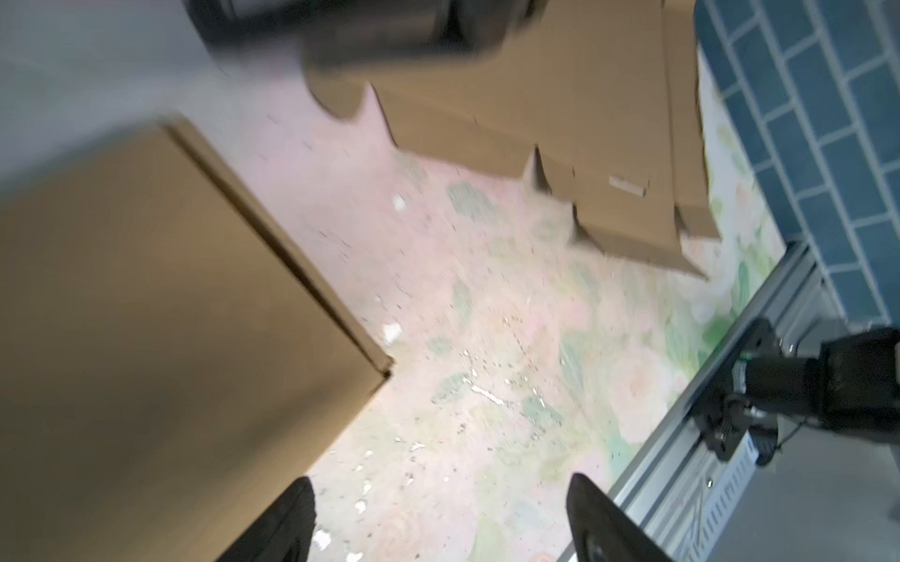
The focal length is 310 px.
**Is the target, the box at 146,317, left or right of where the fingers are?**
left

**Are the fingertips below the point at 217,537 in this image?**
no

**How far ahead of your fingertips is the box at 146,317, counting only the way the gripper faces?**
6.0cm

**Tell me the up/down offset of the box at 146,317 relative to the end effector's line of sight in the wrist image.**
up: 2.3cm

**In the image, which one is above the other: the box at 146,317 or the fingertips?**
the box at 146,317

